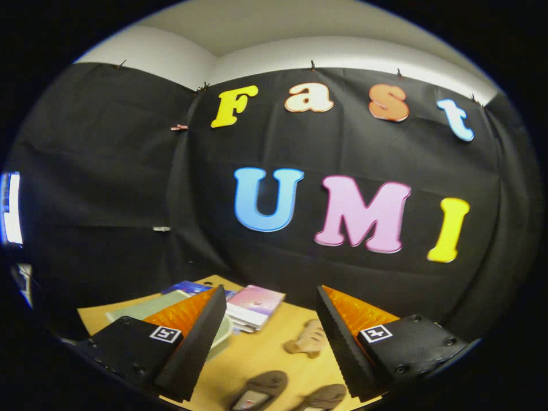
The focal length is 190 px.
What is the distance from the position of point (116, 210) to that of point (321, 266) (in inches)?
42.91

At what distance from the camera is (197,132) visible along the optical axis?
3.567ft

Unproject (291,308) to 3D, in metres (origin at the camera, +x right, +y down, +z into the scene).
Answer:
(0.071, 0.471, 0.641)

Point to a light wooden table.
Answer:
(253, 357)

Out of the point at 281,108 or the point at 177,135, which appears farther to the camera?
the point at 177,135

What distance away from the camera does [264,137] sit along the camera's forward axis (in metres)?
0.869

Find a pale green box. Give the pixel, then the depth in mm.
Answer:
[147, 306], 356 mm

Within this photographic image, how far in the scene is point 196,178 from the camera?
104.7 centimetres

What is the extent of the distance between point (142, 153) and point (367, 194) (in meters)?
1.232

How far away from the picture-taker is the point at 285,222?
793 millimetres

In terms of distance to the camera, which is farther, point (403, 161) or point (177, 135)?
point (177, 135)

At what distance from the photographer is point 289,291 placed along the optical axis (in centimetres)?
75.9

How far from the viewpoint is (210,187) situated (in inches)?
38.92

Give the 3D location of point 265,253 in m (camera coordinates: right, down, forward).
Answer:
(-0.038, 0.250, 0.822)

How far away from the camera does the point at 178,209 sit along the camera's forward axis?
1062mm

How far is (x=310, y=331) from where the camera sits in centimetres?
42.4

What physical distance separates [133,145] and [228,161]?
2.085 feet

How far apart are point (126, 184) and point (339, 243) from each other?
1149 mm

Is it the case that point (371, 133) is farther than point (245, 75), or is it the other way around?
point (245, 75)
